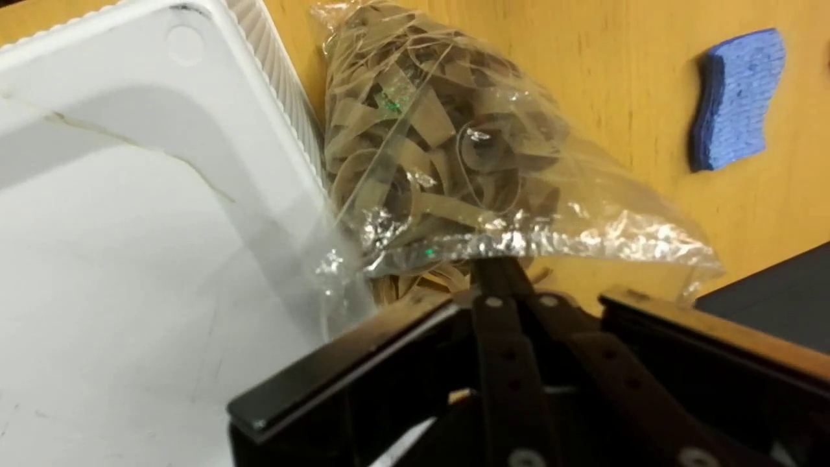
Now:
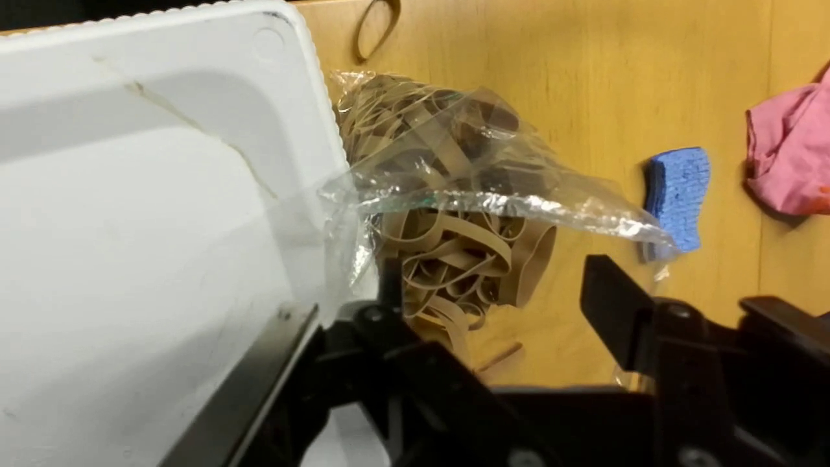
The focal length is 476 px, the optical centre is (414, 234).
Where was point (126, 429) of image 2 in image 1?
[147, 417]
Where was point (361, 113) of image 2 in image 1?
[338, 65]
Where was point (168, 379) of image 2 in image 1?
[173, 375]
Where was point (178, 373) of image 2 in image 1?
[181, 369]
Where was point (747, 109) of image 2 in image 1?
out of view
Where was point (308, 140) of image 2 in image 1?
[256, 141]
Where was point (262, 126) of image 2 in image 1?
[203, 135]
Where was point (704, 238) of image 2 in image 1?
[773, 135]
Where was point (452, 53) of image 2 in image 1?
out of view
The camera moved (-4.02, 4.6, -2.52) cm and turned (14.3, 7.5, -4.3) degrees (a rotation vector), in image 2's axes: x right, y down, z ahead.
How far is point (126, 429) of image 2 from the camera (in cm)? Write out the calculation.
Match in image 1: (147, 417)
Lens distortion: small
Without the rotation = (147, 417) rotated by (-14.3, -7.5, 4.3) degrees = (-13, 570)
Shift in y = 570 − 429 = 141 px
Pixels from centre = 570 − 234 = 336 px
Depth = (focal length × move down − pixels from centre × move ahead) / shift = (476 × 4.6 − 336 × (-2.52)) / 141 = (2189.6 − (-846.72)) / 141 = 3036.32 / 141 = 21.5 cm
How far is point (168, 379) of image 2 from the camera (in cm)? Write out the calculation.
Match in image 1: (173, 375)
Lens distortion: small
Without the rotation = (173, 375) rotated by (-14.3, -7.5, 4.3) degrees = (36, 512)
Shift in y = 512 − 379 = 133 px
Pixels from centre = 512 − 234 = 278 px
Depth = (focal length × move down − pixels from centre × move ahead) / shift = (476 × 4.6 − 278 × (-2.52)) / 133 = (2189.6 − (-700.56)) / 133 = 2890.16 / 133 = 21.7 cm
